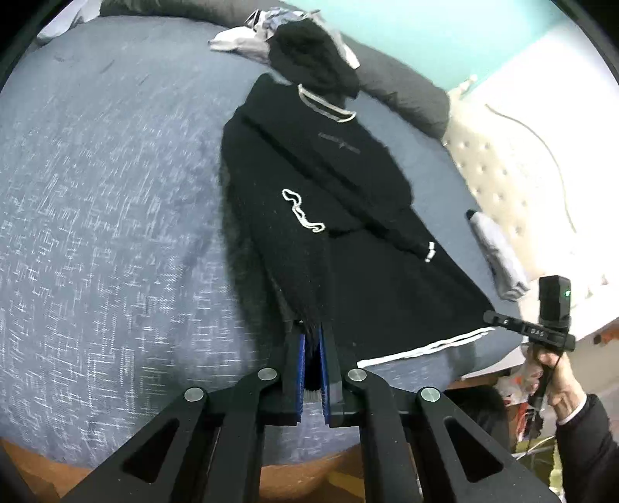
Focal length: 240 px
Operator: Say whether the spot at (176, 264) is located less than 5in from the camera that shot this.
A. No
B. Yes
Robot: A. No
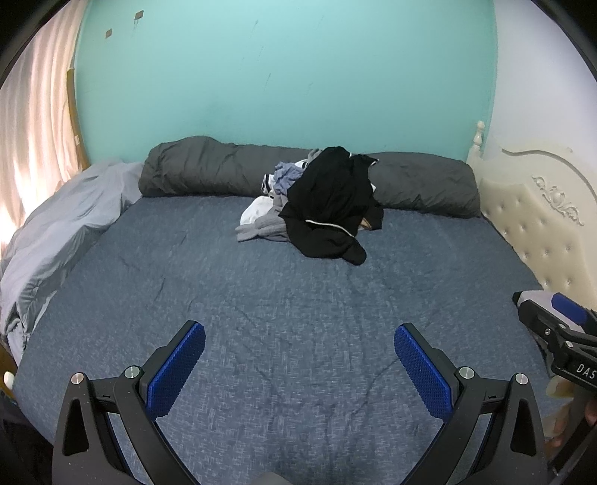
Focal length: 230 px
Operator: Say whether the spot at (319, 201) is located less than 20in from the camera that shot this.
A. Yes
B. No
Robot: B. No
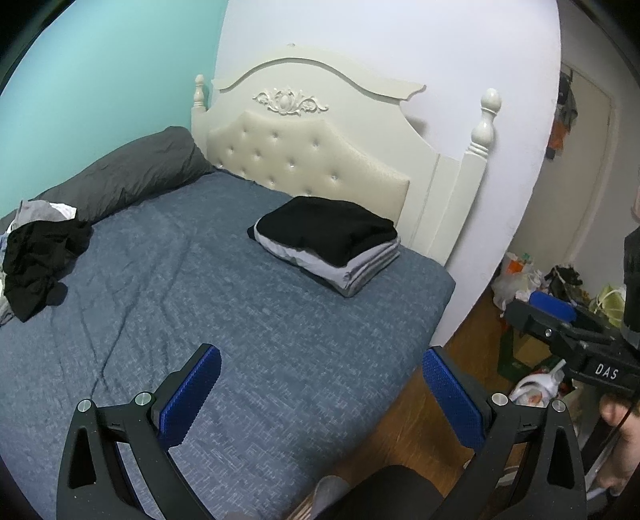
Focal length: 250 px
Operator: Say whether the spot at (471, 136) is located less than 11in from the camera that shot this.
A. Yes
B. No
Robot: B. No
